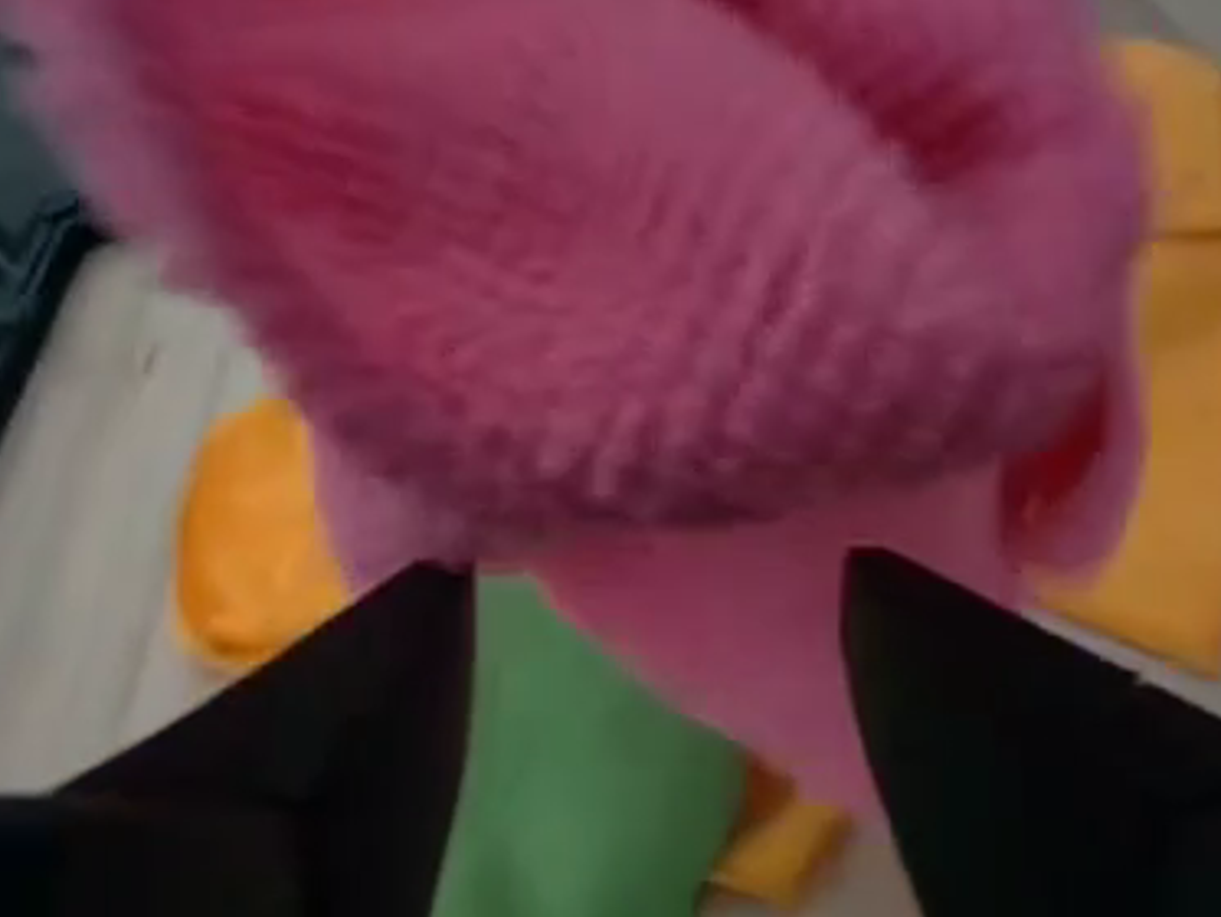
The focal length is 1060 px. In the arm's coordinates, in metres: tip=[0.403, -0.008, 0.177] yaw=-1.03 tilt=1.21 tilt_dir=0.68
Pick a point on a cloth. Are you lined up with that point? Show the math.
Cloth: pixel (610, 250)
Going straight down, the gripper lands at: (682, 606)
Error right in the image ≈ 0.005 m, ignoring height (the point only appears left of the landing spot because of the viewpoint)
Error up in the image ≈ 0.014 m
Image right, in the arm's axes = (cos(yaw), sin(yaw)) = (cos(-1.03), sin(-1.03)) = (0.515, -0.857)
Image up, in the arm's axes = (-sin(yaw), cos(yaw)) = (0.857, 0.515)
Move = error right * image right + error up * image up = 0.005 * (0.515, -0.857) + 0.014 * (0.857, 0.515) = (0.015, 0.003) m
Target = tip + move = (0.403, -0.008) + (0.015, 0.003) = (0.418, -0.005) m
Length of the move = sqrt(0.015^2 + 0.003^2) = 0.015 m
Lined up (within 0.02 m)? 0.015 < 0.02, so yes
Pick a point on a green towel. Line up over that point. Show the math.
Green towel: pixel (561, 804)
Going straight down, the gripper lands at: (682, 606)
Error right in the image ≈ -0.072 m
Error up in the image ≈ 0.063 m, ignoring height (the point only appears below the landing spot because of the viewpoint)
Image right, in the arm's axes = (cos(yaw), sin(yaw)) = (cos(-1.03), sin(-1.03)) = (0.515, -0.857)
Image up, in the arm's axes = (-sin(yaw), cos(yaw)) = (0.857, 0.515)
Move = error right * image right + error up * image up = -0.072 * (0.515, -0.857) + 0.063 * (0.857, 0.515) = (0.017, 0.094) m
Target = tip + move = (0.403, -0.008) + (0.017, 0.094) = (0.420, 0.086) m
Length of the move = sqrt(0.017^2 + 0.094^2) = 0.096 m
Already lined up (within 0.02 m)? 0.096 >= 0.02, so no
